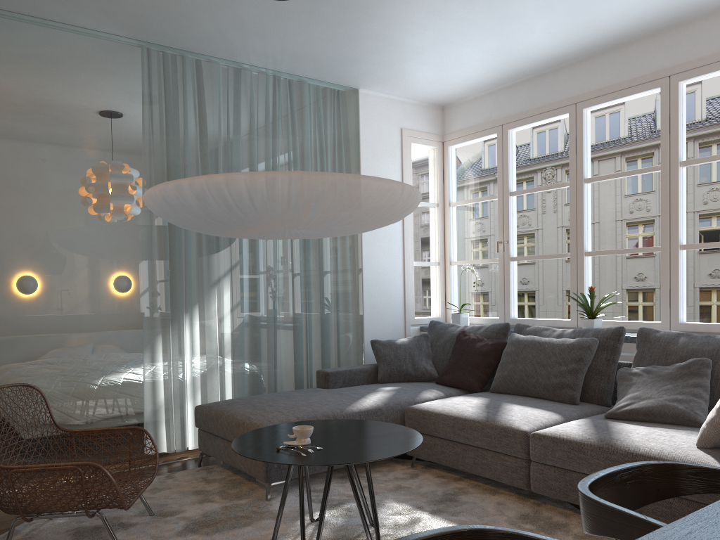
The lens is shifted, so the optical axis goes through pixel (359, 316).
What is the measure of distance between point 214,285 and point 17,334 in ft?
4.13

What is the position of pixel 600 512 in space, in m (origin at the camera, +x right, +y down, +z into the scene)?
(0.51, 0.41, 1.31)

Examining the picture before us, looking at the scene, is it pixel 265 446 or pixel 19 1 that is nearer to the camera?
pixel 265 446

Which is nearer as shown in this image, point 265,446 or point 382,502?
point 265,446

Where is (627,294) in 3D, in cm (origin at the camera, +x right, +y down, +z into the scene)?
(2560, -215, 5950)

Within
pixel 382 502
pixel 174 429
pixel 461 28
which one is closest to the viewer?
pixel 382 502

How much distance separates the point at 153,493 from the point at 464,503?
173cm

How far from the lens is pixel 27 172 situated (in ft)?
12.0

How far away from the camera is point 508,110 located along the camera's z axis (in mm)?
5064

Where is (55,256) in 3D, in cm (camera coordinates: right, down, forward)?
(-184, -37, 376)

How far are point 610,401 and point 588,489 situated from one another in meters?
2.47

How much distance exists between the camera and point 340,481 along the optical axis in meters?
3.68

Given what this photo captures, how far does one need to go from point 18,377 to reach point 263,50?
263 centimetres

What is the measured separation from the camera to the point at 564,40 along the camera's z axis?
4.18 meters

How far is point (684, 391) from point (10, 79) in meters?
4.08

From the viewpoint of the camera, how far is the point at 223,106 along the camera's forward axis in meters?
4.39

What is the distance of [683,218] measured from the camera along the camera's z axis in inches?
1306

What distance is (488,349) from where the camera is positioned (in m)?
4.31

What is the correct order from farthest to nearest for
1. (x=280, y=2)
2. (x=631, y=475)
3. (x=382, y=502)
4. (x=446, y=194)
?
(x=446, y=194) > (x=280, y=2) > (x=382, y=502) > (x=631, y=475)

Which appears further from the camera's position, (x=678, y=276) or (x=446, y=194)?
(x=446, y=194)

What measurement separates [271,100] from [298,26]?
0.81m

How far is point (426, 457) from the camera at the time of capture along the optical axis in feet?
12.3

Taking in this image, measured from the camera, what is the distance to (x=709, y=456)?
8.33 ft
